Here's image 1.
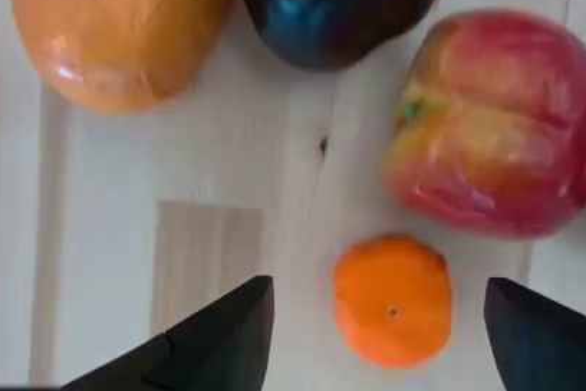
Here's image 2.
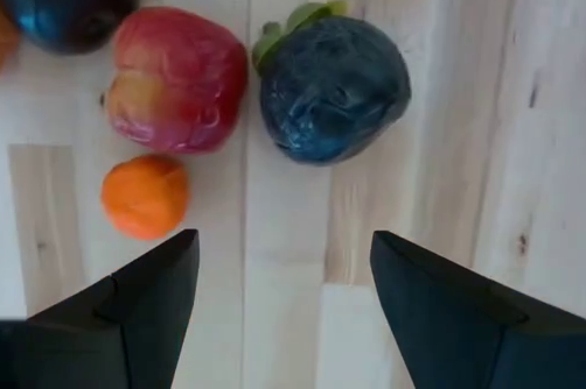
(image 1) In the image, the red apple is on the right.
